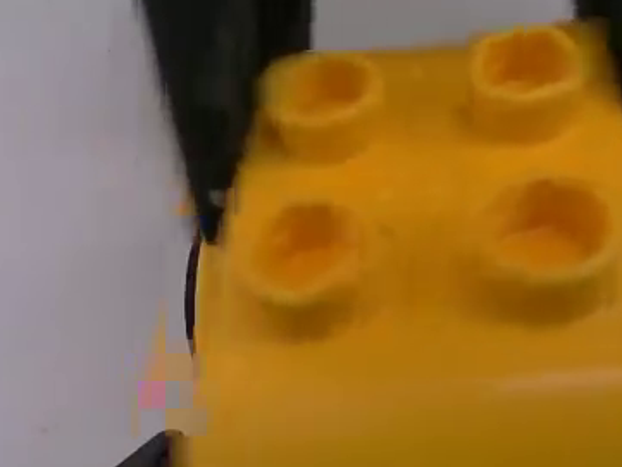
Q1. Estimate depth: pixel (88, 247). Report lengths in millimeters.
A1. 136 mm

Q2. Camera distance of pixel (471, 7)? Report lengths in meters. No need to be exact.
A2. 0.17 m

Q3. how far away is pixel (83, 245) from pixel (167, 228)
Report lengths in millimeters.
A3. 16 mm

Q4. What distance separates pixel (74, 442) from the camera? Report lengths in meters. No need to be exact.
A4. 0.11 m

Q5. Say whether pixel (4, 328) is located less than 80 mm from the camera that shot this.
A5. Nope

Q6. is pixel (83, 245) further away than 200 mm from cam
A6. Nope

